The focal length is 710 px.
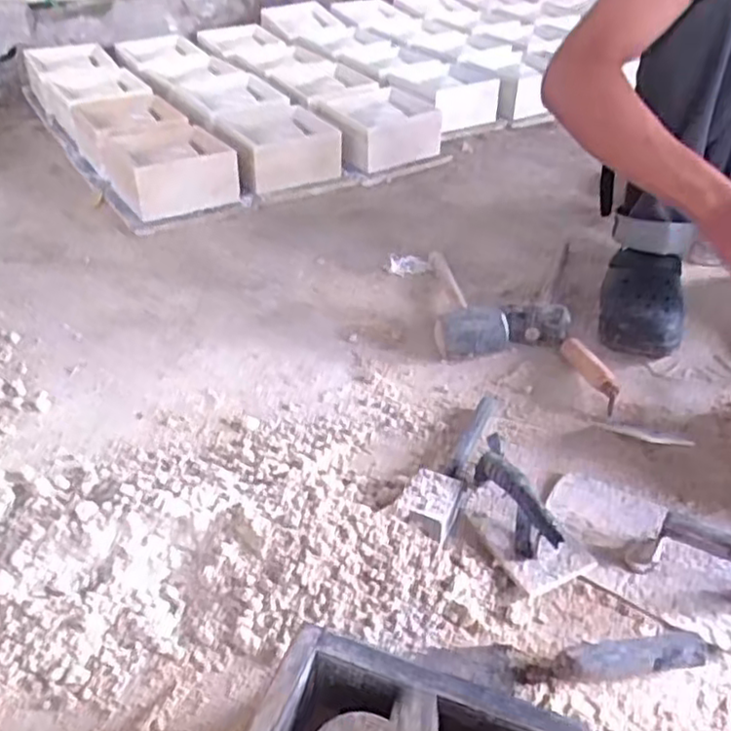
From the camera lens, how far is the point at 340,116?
1421mm

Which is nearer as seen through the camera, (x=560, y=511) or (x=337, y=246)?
(x=560, y=511)

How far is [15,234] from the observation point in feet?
4.071

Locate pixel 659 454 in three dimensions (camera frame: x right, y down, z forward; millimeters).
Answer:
(357, 108, 856)

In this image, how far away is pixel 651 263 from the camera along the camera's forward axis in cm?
103.3

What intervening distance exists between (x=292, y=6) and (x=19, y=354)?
4.668 feet

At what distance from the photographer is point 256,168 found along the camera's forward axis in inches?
52.50

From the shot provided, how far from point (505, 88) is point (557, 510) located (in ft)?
3.925

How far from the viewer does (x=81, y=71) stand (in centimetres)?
163.8

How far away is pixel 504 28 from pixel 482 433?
1.513 metres

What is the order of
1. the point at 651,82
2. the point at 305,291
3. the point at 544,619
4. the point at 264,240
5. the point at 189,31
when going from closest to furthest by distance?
the point at 544,619 → the point at 651,82 → the point at 305,291 → the point at 264,240 → the point at 189,31

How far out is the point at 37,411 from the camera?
89.9 cm

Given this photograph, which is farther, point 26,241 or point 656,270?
point 26,241

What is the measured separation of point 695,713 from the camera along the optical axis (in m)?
0.617

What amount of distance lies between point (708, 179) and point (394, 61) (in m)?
1.178

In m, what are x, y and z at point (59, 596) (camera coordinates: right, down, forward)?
(-0.289, 0.219, 0.667)

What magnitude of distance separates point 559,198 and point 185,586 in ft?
3.515

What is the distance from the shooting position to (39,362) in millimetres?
967

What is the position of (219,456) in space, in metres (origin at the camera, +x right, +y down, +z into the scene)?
(-0.175, 0.109, 0.844)

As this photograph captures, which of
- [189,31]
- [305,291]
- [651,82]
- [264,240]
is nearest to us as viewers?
[651,82]

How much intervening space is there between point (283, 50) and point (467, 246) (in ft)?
2.833

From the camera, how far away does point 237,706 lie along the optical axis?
0.615 metres

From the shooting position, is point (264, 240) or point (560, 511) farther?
point (264, 240)
